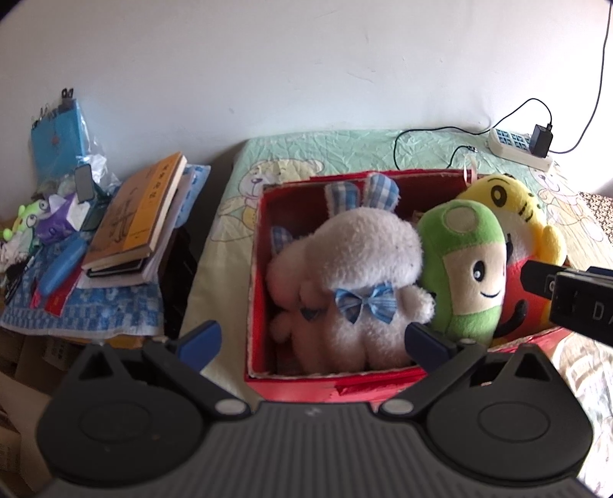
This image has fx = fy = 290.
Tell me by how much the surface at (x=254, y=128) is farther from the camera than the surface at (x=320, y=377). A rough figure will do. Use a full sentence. The additional distance from the camera to the surface at (x=254, y=128), beyond the surface at (x=320, y=377), is 0.44 meters.
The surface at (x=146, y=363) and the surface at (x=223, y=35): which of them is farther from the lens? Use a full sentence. For the surface at (x=146, y=363) versus the surface at (x=223, y=35), the deeper object is the surface at (x=223, y=35).
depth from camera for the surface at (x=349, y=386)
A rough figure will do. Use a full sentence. The distance between the lens and the surface at (x=349, y=386) is 0.17 meters.
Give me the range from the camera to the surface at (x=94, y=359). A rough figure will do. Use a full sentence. The distance between the lens and the surface at (x=94, y=359) is 0.07 meters.
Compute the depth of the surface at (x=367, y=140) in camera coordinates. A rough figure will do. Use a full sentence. From the lens, the surface at (x=367, y=140) is about 0.58 meters away.
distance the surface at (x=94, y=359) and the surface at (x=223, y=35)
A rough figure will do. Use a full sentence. The 3D distance between the surface at (x=94, y=359) and the surface at (x=223, y=35) comes to 0.61 meters.
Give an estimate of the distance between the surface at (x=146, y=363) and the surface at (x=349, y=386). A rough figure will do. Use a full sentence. Between the surface at (x=146, y=363) and the surface at (x=349, y=386), the distance is 0.13 meters.
